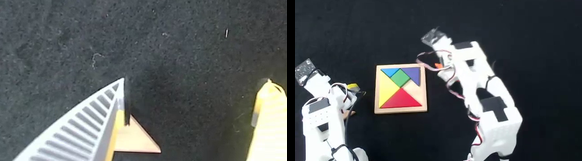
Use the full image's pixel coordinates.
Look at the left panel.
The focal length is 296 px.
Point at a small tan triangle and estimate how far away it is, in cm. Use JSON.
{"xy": [136, 141], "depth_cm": 14.5}
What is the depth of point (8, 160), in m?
0.142
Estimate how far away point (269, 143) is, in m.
0.087
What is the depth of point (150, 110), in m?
0.148
